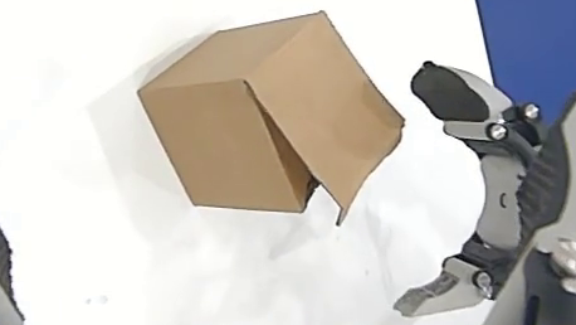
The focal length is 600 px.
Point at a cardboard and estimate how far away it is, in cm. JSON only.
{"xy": [269, 112], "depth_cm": 28.8}
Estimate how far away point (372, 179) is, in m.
0.52
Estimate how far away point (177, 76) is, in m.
0.33
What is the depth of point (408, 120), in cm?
58.1
